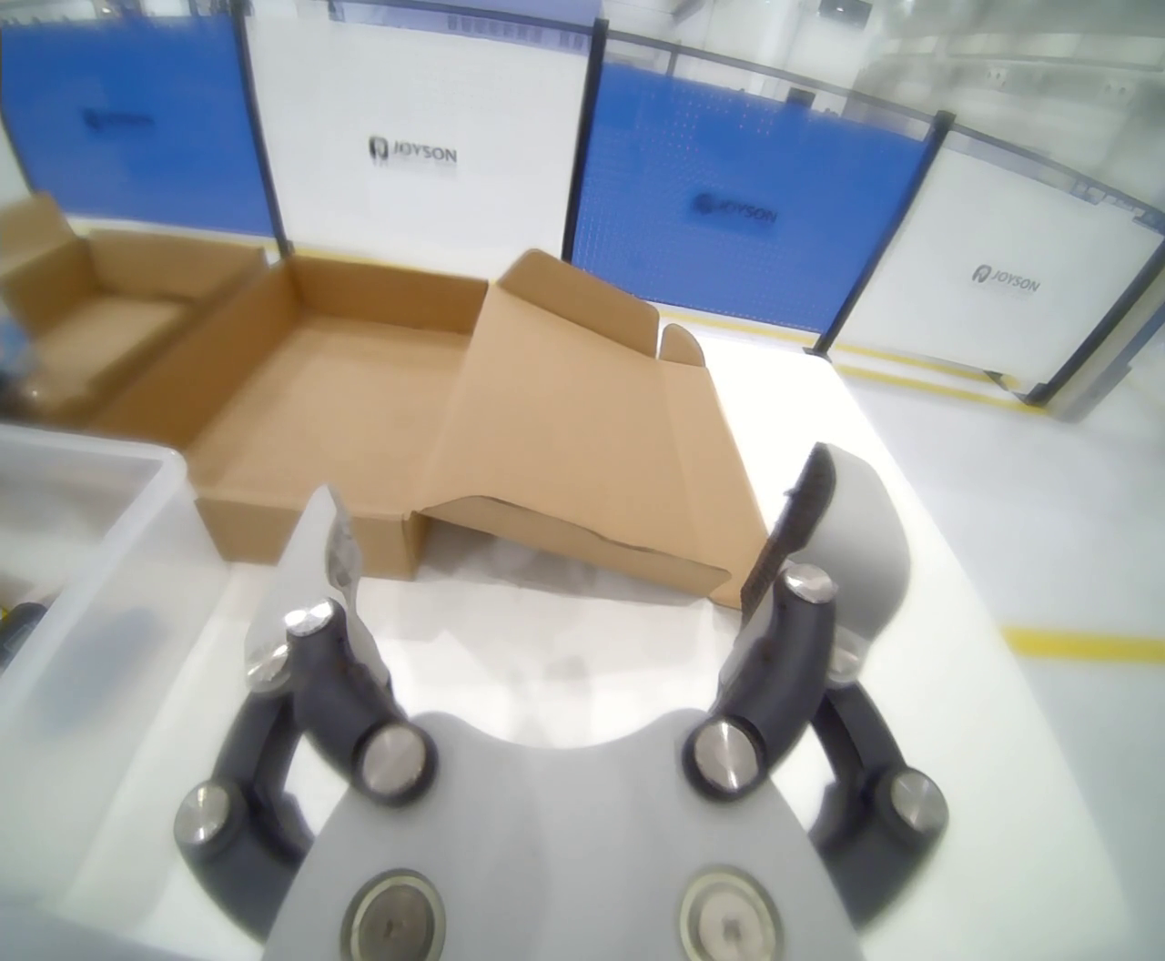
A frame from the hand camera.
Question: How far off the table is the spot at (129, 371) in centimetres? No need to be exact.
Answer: 6 cm

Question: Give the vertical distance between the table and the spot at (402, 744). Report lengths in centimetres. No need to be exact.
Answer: 20 cm

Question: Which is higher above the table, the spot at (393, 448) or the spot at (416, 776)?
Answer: the spot at (416, 776)

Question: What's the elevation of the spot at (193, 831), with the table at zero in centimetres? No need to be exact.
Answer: 19 cm

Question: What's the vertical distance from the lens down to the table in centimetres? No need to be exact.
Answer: 27 cm

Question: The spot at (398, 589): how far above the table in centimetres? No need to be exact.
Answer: 0 cm

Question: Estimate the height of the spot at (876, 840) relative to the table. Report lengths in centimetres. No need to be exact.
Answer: 20 cm

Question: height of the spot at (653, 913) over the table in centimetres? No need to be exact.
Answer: 21 cm

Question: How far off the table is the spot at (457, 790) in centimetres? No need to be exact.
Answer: 20 cm

